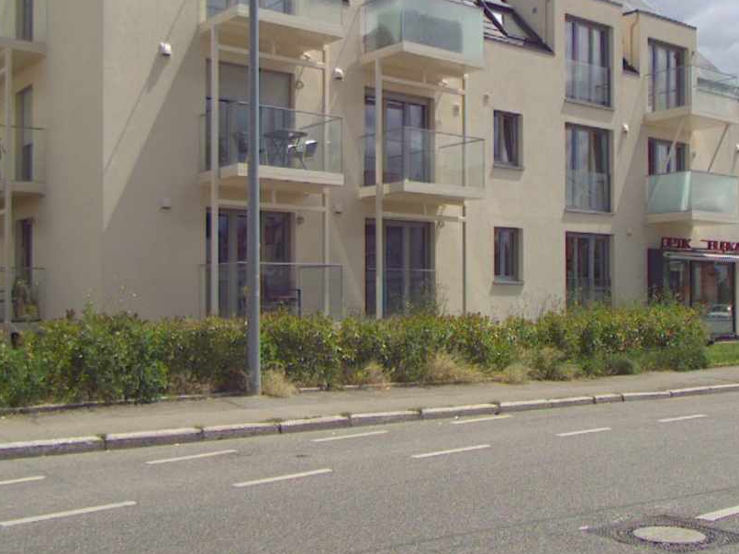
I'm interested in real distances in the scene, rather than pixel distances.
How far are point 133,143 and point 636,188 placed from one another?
15084 mm

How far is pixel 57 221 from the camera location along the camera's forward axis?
1752 cm

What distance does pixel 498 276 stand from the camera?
2222 centimetres

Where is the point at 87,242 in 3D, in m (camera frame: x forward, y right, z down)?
(16.34, -5.13, -0.60)

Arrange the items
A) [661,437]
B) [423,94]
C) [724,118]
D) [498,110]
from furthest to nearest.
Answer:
[724,118]
[498,110]
[423,94]
[661,437]

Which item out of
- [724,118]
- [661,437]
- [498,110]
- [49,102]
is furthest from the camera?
[724,118]

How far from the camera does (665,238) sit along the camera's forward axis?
26.5m

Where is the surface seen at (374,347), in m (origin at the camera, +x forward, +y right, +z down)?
(14.28, 0.07, 1.07)

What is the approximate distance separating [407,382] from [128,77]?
7485mm

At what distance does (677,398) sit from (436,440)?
5785 mm

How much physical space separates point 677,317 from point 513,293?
438cm

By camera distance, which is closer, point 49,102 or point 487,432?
point 487,432

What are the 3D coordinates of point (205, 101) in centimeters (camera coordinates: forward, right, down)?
(1636, -298, -306)

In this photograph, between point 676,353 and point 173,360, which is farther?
point 676,353

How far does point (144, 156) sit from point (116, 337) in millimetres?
5881

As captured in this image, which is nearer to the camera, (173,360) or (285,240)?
(173,360)

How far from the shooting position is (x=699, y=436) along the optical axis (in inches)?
381

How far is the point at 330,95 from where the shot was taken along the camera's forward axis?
1914cm

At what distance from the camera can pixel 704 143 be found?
27.9 meters

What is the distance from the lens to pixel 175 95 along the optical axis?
55.5ft

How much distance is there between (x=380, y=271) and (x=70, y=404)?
1029 cm

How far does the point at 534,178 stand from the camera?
2315cm

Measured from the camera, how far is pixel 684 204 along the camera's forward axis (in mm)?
24737
